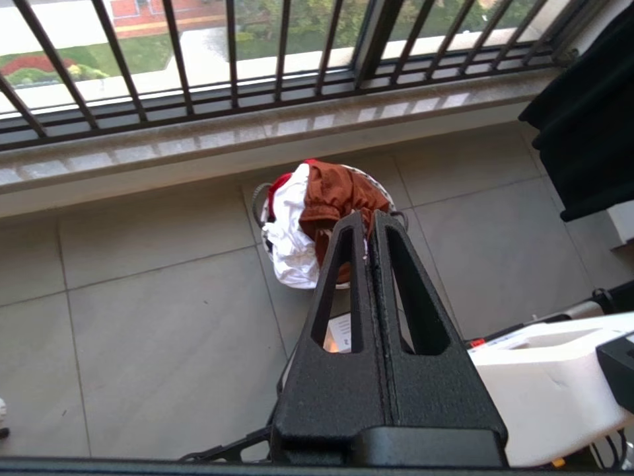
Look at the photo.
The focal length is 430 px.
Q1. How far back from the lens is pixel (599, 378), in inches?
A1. 12.5

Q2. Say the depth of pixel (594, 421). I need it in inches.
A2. 12.3

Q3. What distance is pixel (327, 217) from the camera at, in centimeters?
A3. 107.0

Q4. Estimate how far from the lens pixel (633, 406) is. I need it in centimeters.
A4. 29.8

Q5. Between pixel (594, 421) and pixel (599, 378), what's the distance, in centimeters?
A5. 3.2

